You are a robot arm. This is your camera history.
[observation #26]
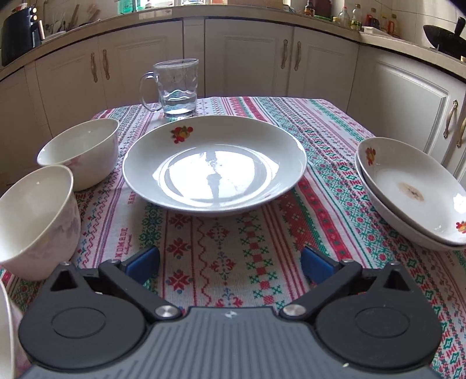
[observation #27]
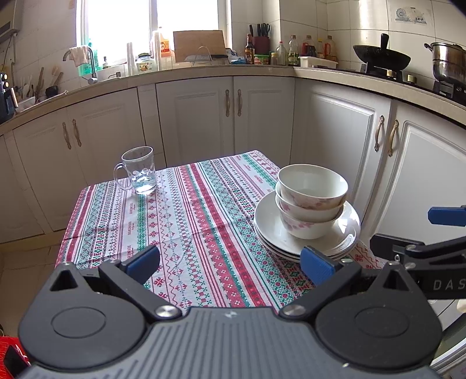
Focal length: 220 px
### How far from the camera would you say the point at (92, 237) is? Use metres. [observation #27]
~0.383 m

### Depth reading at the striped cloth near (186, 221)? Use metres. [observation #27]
~0.420 m

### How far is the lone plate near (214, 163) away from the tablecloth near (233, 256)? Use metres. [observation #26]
~0.123 m

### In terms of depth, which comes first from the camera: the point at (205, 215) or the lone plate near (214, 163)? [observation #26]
the point at (205, 215)

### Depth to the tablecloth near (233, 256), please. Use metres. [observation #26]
~0.156 m

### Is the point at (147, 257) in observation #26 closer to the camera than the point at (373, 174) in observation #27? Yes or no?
yes

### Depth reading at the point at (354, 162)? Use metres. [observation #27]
~0.838 m

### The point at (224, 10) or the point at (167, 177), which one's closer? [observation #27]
the point at (167, 177)

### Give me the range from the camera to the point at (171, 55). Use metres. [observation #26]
~0.742 m

